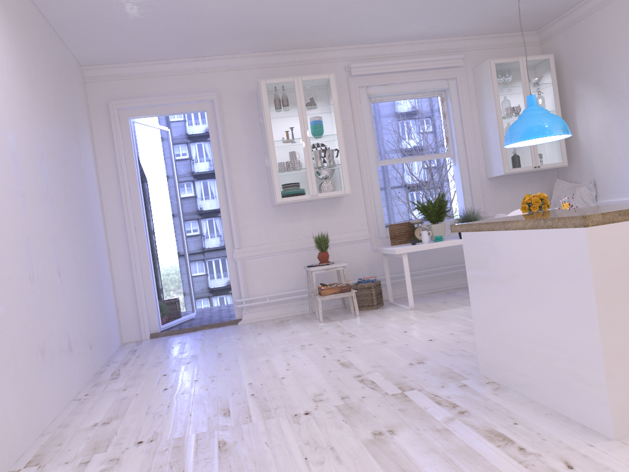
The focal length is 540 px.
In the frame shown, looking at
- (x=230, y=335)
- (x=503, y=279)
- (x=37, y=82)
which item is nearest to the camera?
(x=503, y=279)

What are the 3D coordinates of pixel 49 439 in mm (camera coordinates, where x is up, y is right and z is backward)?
(-1100, -1436, -2951)

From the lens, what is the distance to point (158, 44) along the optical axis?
5.36 meters

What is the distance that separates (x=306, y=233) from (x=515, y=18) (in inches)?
132

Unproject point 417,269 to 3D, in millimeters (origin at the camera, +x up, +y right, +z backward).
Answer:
(-393, 1206, -6387)

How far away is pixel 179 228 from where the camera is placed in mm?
6819

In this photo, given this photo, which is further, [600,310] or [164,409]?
[164,409]

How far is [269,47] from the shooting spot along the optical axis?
5897mm

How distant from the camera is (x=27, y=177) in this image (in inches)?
135

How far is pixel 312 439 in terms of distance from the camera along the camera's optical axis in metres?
2.43

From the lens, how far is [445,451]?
83.8 inches

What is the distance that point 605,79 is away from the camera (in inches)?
226

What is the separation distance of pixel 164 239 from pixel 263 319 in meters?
1.56

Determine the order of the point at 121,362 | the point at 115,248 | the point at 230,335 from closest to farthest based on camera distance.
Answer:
the point at 121,362, the point at 230,335, the point at 115,248

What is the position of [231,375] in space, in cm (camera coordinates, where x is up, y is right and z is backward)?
(-97, -57, -377)

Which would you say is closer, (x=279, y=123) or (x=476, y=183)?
(x=279, y=123)

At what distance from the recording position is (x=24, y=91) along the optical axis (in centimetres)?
364

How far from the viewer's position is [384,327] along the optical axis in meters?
4.68

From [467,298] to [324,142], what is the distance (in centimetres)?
220

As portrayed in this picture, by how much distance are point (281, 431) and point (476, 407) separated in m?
0.92

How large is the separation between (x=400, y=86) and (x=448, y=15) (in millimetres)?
986

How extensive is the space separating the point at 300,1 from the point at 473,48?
2.68 m

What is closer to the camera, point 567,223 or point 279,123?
point 567,223
